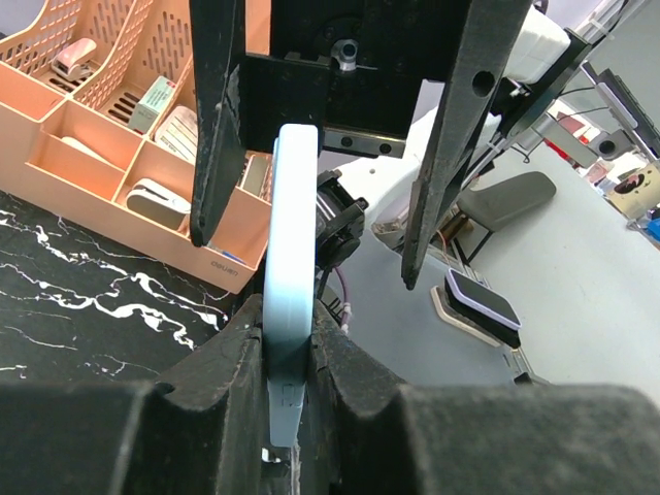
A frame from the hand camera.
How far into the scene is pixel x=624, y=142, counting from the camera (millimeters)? ~805 millimeters
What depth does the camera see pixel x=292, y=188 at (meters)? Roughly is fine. ~0.12 meters
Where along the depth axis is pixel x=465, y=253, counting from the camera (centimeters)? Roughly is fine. ~320 centimeters
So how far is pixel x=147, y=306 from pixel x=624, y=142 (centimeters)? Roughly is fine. ~82 centimeters
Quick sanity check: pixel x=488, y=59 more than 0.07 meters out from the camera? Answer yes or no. Yes
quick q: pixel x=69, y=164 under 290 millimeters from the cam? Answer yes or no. No
